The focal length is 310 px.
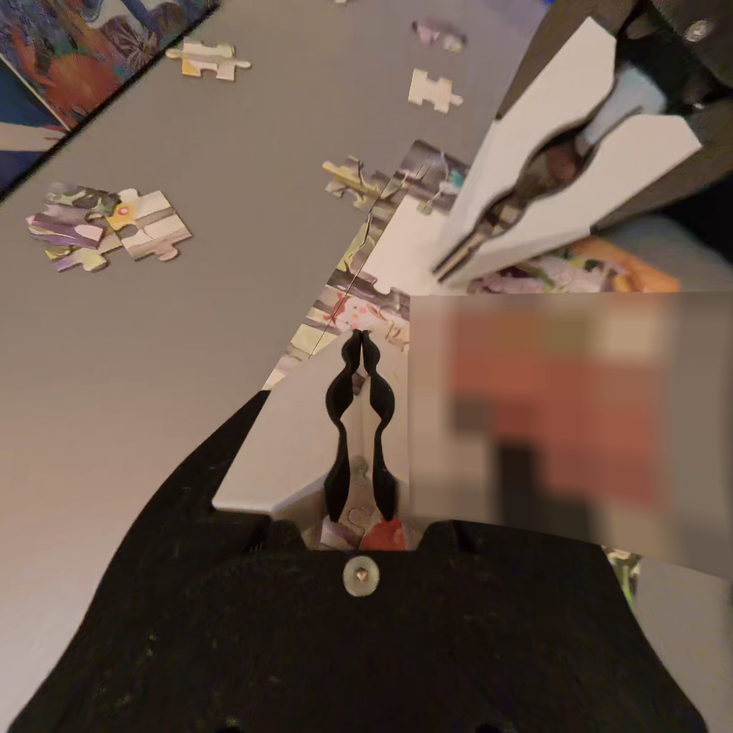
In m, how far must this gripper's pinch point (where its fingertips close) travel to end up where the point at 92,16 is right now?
0.223

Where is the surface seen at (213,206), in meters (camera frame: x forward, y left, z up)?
(0.176, 0.088, 0.092)

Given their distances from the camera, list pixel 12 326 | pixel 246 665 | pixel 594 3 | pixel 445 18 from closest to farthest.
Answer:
pixel 246 665 → pixel 594 3 → pixel 12 326 → pixel 445 18

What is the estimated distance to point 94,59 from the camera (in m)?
0.168

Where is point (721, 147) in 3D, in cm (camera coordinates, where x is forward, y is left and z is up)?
(11.0, -12.7, 7.9)

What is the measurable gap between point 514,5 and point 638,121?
29.9 cm

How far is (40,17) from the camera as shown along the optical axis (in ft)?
0.481

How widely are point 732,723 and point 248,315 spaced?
312 millimetres

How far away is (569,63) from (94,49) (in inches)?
9.32

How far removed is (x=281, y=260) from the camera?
175 millimetres

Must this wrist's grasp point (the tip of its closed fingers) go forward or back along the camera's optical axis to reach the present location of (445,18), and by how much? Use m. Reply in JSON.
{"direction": "forward", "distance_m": 0.108}

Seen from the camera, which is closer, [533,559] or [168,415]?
[533,559]

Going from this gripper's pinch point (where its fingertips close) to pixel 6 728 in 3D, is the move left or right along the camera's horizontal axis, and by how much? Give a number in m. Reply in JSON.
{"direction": "left", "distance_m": 0.127}

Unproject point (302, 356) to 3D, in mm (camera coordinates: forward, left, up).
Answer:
(162, 34, 5)

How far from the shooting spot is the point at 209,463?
73mm

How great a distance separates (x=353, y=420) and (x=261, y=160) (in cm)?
16.9

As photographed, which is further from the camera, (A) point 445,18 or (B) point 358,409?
(A) point 445,18

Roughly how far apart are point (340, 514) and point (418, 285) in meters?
0.132

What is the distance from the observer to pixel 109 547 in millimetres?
127

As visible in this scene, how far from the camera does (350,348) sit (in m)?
0.123

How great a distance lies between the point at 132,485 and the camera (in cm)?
13.4

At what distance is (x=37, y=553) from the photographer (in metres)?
0.122

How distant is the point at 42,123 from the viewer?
15.8cm

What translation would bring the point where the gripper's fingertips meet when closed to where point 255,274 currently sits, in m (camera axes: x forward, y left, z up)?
(0.017, 0.061, 0.036)

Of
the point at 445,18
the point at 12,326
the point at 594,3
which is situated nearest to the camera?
the point at 594,3

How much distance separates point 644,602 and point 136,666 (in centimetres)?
22.4

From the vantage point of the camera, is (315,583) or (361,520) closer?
(315,583)
